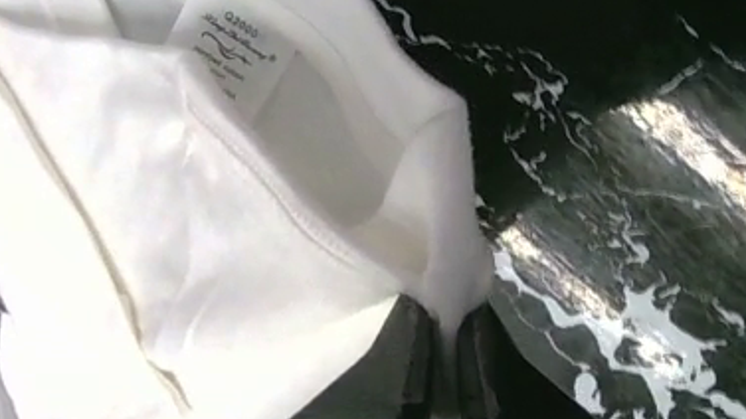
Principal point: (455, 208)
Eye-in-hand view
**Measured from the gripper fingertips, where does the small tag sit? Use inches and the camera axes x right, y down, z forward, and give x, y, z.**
(-2.1, -2.3, 2.0)

